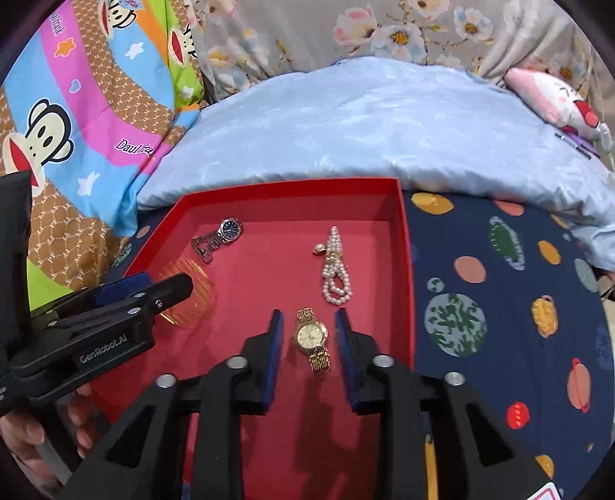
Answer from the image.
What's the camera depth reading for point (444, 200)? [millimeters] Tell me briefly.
Point (444, 200) lies at roughly 227 millimeters from the camera.
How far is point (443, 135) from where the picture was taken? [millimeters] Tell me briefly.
The distance from the camera to point (443, 135) is 273 millimeters.
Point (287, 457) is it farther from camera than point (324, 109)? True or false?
false
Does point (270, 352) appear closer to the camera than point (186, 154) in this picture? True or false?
true
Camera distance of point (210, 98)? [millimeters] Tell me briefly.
In camera coordinates, point (210, 98) has a depth of 761 millimeters.
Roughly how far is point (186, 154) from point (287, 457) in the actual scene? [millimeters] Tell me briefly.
Point (186, 154) and point (287, 457) sit about 475 millimeters from each other.
